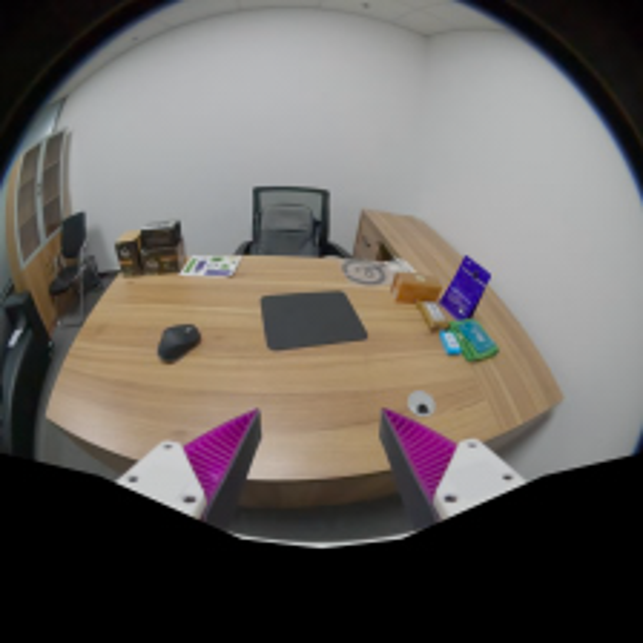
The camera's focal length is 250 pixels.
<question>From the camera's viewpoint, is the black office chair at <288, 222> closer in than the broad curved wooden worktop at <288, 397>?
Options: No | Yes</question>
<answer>No</answer>
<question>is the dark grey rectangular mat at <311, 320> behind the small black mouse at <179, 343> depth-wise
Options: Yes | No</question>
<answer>Yes</answer>
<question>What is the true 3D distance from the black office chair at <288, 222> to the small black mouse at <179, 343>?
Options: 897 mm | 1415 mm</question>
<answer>897 mm</answer>
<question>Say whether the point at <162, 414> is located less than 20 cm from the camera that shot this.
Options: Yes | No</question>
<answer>No</answer>
